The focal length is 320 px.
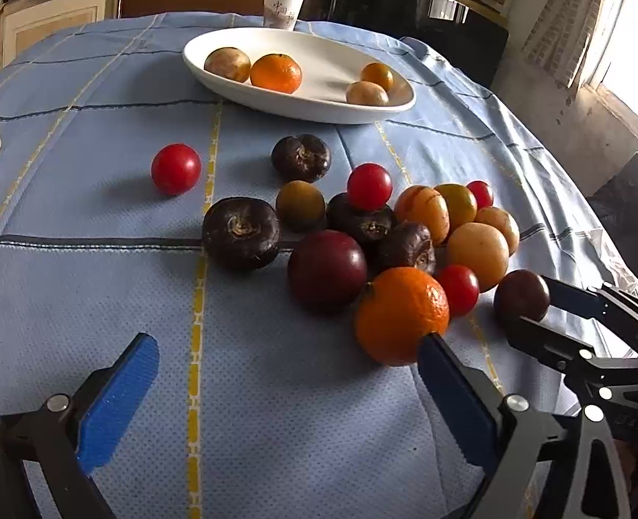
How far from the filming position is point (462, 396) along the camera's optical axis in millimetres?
80

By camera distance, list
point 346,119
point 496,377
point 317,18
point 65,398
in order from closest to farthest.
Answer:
point 65,398 < point 496,377 < point 346,119 < point 317,18

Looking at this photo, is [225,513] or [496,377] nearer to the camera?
[225,513]

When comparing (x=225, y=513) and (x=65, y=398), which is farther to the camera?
(x=225, y=513)

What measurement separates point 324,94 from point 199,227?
225 millimetres

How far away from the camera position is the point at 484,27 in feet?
3.63

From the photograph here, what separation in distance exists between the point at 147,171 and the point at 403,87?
295mm

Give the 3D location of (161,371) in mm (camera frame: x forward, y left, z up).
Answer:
(120, 67, -49)

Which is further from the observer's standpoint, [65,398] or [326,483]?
[326,483]

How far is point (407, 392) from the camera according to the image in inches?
5.58

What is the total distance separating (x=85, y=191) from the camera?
16.7 cm

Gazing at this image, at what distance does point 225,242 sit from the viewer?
5.94 inches

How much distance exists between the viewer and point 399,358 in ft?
0.42

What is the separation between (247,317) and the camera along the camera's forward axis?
14.9 cm

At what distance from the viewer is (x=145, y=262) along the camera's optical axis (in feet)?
0.50

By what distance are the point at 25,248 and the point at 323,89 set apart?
32.2 centimetres

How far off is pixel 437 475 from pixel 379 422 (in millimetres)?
40

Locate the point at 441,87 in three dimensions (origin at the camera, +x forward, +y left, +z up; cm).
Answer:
(45.0, -21.3, 28.3)

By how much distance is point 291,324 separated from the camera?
0.15 m

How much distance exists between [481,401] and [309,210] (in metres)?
0.14

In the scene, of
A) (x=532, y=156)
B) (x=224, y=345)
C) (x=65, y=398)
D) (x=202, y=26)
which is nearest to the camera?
(x=65, y=398)

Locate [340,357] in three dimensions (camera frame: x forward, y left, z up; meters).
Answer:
(0.148, -0.011, -0.047)

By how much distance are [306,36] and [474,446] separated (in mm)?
480
